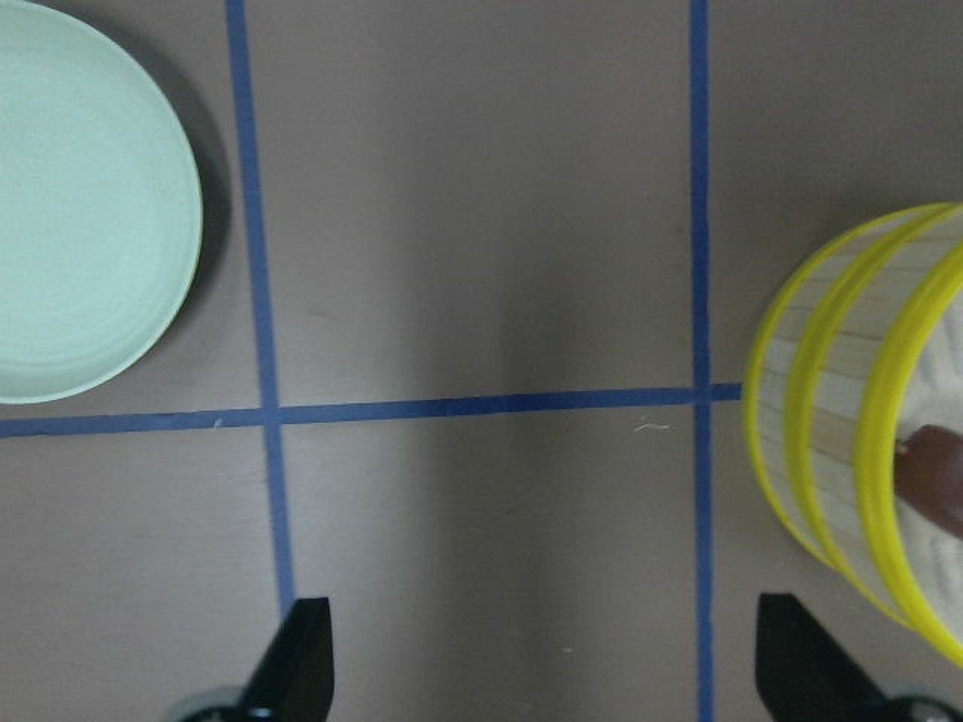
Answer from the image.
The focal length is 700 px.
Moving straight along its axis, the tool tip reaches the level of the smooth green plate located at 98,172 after 22.2 centimeters.
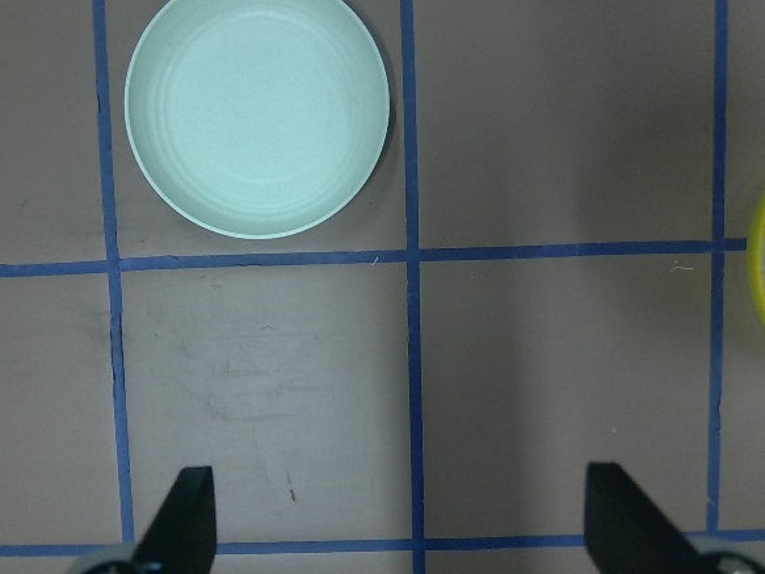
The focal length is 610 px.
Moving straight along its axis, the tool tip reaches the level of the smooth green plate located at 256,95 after 33.4 centimeters.
